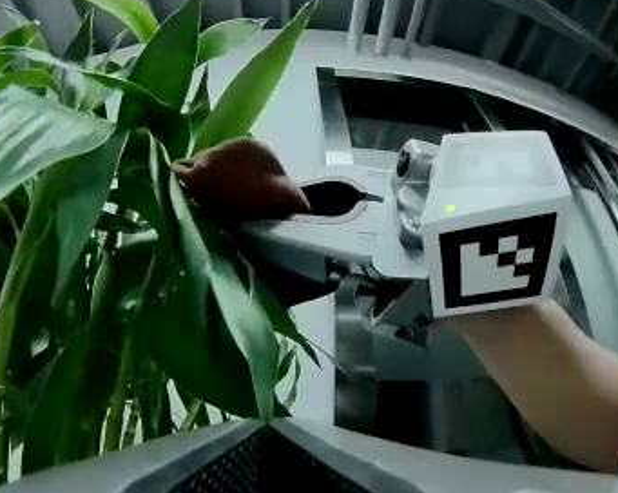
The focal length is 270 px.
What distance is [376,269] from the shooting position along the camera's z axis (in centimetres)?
13.8

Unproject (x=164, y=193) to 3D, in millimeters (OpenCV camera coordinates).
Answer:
(-81, -33, 142)

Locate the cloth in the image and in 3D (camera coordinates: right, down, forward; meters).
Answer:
[240, 173], at (-0.040, -0.045, 0.160)

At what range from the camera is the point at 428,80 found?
1140mm

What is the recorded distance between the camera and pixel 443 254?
118 millimetres

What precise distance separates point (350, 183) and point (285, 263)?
74 mm

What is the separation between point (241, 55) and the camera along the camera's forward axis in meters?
1.292

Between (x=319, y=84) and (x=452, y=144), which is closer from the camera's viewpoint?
(x=452, y=144)

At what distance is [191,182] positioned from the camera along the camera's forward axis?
152mm

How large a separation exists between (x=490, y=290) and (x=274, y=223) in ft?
0.411

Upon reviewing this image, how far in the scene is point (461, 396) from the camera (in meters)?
0.585

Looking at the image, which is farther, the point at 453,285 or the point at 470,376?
the point at 470,376

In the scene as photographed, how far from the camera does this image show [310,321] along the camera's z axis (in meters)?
0.557

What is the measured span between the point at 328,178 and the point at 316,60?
1.356m

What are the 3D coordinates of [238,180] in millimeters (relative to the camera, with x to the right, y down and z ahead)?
(-42, -41, 161)

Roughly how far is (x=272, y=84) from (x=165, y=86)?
0.309ft

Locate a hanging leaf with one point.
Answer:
(214, 281)

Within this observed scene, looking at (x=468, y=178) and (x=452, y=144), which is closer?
(x=468, y=178)

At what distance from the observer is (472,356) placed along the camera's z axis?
646mm
